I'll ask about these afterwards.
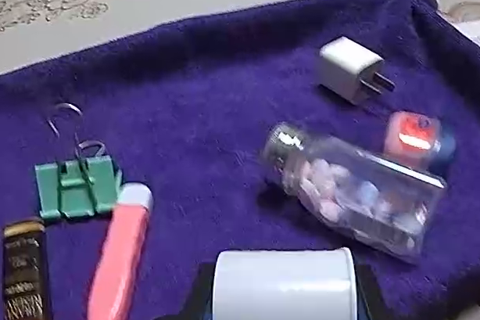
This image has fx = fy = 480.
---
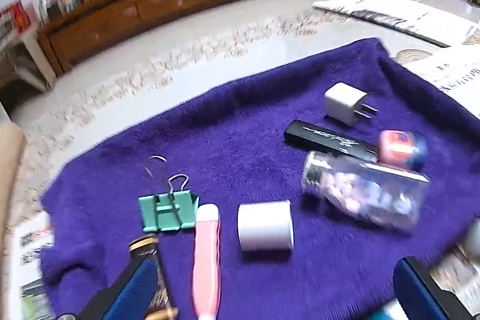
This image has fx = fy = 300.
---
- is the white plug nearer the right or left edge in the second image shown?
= right
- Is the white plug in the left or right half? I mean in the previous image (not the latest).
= right
